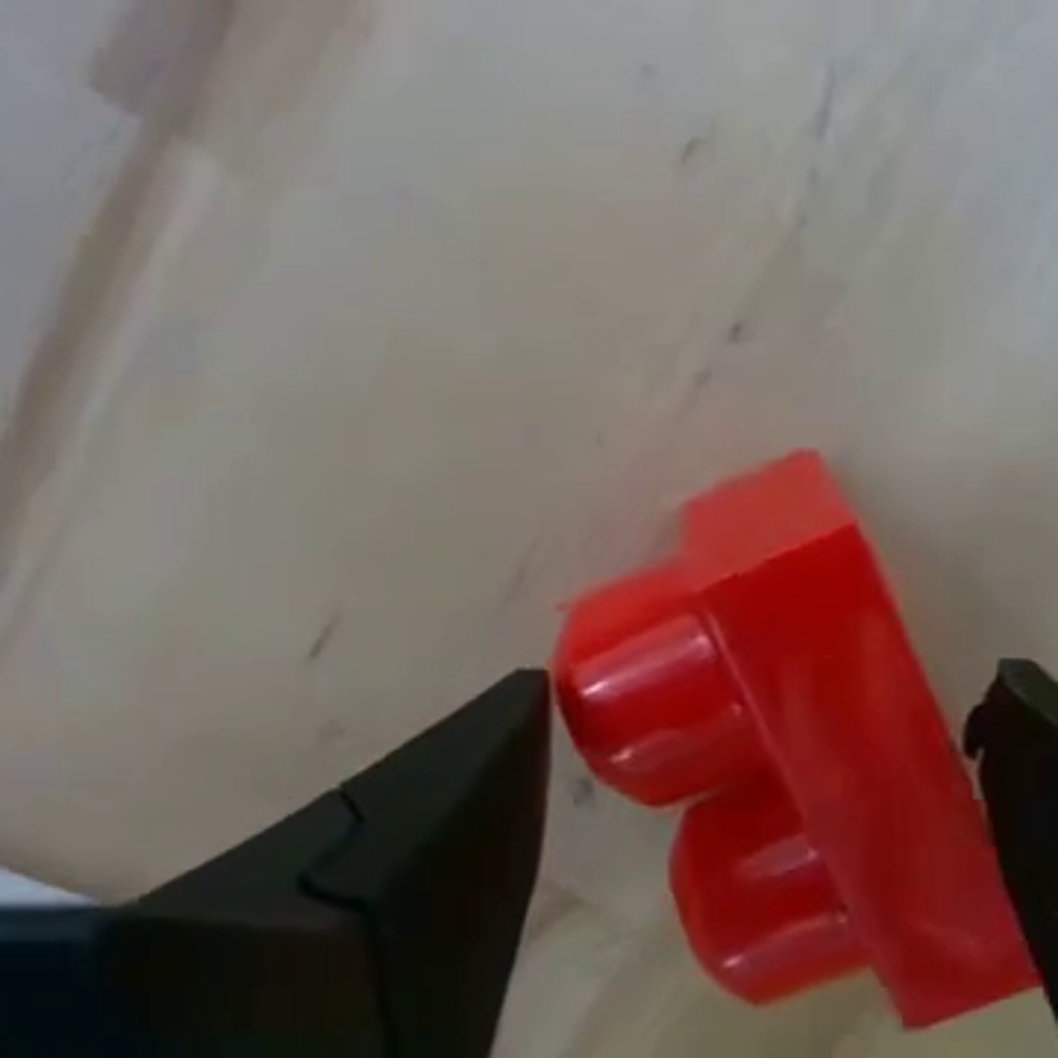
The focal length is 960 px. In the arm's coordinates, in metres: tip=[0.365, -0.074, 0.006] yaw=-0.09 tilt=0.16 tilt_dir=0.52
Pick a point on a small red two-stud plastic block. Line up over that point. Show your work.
Small red two-stud plastic block: at (786, 747)
Going straight down, the gripper lands at: (763, 703)
Error right in the image ≈ 0.000 m
Error up in the image ≈ 0.000 m
Image right, in the arm's axes = (cos(yaw), sin(yaw)) = (cos(-0.09), sin(-0.09)) = (0.996, -0.090)
Image up, in the arm's axes = (-sin(yaw), cos(yaw)) = (0.090, 0.996)
Move = error right × image right + error up × image up = 0.000 × (0.996, -0.090) + 0.000 × (0.090, 0.996) = (0.000, 0.000) m
Goal = tip + move = (0.365, -0.074) + (0.000, 0.000) = (0.365, -0.074) m
Distance to move = √(0.000² + 0.000²) = 0.000 m
Lined up before the move (within 0.02 m)? 0.000 < 0.02, so yes
